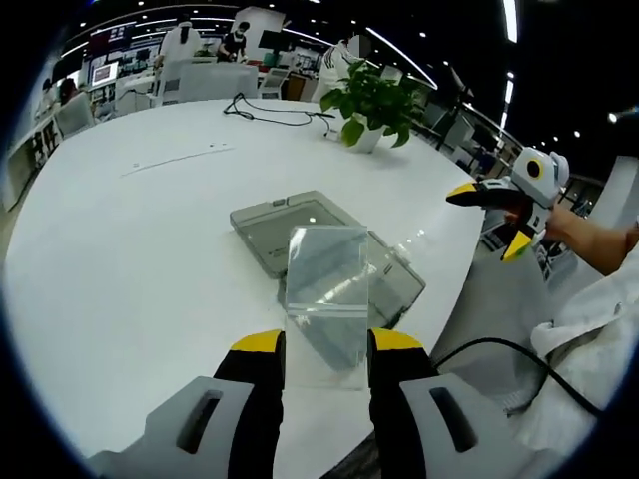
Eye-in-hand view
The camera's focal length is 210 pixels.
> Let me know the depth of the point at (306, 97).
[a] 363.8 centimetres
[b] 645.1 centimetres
a
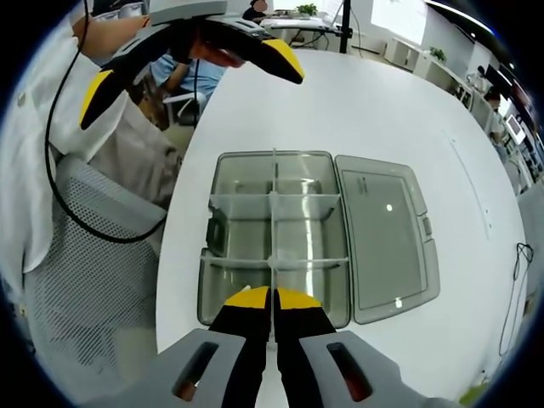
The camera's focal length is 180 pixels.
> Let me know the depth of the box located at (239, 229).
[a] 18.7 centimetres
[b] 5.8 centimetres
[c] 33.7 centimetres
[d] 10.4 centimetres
a
